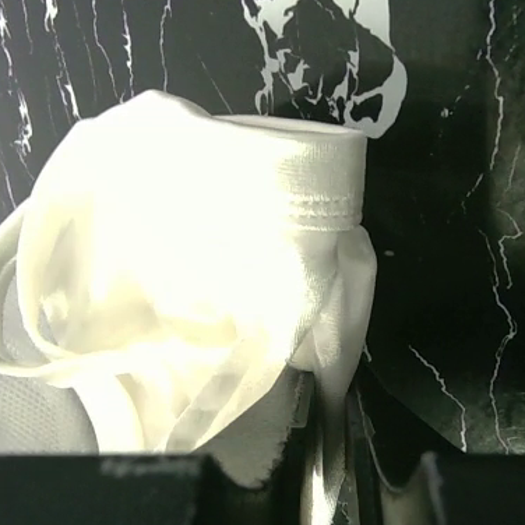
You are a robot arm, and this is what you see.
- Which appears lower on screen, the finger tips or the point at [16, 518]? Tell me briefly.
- In the picture, the point at [16, 518] appears lower than the finger tips.
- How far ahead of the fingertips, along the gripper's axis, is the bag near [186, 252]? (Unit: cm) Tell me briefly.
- Around 2.1 cm to go.
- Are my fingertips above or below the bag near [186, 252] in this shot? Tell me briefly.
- The fingertips appear below the bag near [186, 252] in the shot.
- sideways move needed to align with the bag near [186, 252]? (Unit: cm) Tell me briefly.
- For the bag near [186, 252]: 3.9 cm to the left.
